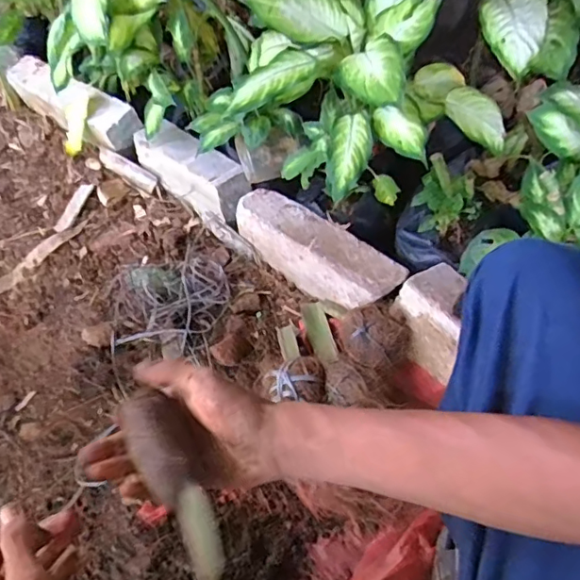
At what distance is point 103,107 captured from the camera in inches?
39.83

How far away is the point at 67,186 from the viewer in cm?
110.1

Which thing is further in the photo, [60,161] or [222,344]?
[60,161]

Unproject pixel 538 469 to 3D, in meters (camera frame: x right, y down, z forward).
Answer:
(0.154, 0.111, 0.335)

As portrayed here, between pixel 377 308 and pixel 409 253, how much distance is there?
5.54 inches

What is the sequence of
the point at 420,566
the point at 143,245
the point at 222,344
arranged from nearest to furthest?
the point at 420,566 → the point at 222,344 → the point at 143,245

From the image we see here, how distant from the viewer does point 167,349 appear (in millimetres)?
877

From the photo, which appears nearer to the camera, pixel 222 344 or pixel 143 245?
pixel 222 344

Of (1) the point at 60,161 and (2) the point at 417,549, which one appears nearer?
(2) the point at 417,549

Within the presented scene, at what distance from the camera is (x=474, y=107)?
715 mm

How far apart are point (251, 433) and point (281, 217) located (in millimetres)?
538

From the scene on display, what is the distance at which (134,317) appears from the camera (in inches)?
35.23

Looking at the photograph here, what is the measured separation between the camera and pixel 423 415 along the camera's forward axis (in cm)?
37.4

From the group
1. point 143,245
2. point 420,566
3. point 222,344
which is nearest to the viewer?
point 420,566

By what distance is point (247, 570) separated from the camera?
66.0cm

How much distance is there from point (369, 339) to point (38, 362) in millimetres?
542

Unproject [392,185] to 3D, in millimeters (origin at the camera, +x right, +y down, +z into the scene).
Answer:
(155, -158, 810)

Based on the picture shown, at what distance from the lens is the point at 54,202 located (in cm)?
108.6

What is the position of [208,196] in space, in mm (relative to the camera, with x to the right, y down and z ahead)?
(-144, -166, 954)

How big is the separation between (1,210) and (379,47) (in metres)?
0.840

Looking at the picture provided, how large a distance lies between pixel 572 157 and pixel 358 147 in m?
0.287

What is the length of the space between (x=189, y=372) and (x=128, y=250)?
65.8 cm

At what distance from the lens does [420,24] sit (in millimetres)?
671
